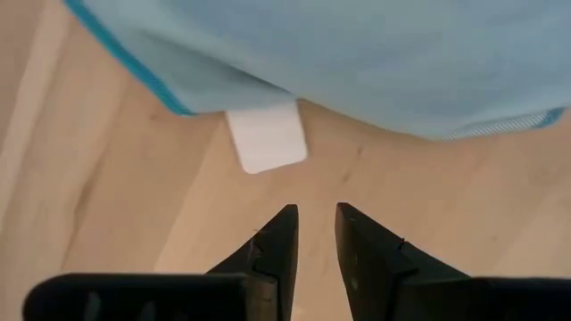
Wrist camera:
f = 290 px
Operator: Which of the two gets the smaller horizontal pixel coordinate, the small white tag located at column 266, row 128 or the turquoise-stitched hem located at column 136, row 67?
Robot: the turquoise-stitched hem
Operator: If someone who confuses left with right were asked to point at the object on the right here, which would they point at, the turquoise-stitched hem or the small white tag located at column 266, row 128?
Robot: the turquoise-stitched hem
Operator: If pixels are streamed from the bottom row upward, does the turquoise-stitched hem arrive before the small white tag located at column 266, row 128?
Robot: no
Operator: To push the blue towel located at column 442, row 69 off the nearer of the photo's left and right edges, which side of it do I poke, left or right?
Robot: left
